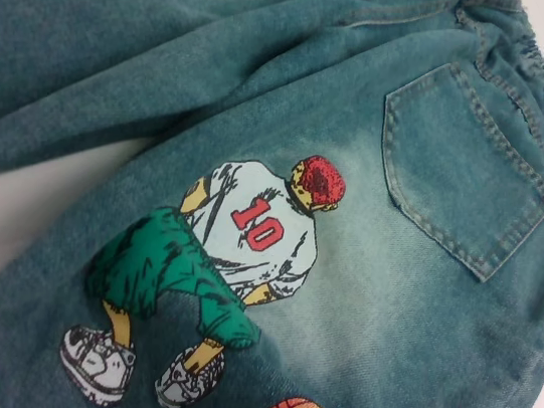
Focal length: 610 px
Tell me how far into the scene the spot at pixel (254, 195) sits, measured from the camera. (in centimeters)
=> 25.3 centimeters.
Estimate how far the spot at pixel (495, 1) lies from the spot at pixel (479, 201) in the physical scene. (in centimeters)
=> 15.8 centimeters.
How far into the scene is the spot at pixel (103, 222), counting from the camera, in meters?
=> 0.196 meters.
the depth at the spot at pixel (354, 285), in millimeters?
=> 268 millimeters.
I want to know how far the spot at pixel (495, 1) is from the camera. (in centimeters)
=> 42.7 centimeters.
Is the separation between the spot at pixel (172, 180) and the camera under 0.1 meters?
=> No.
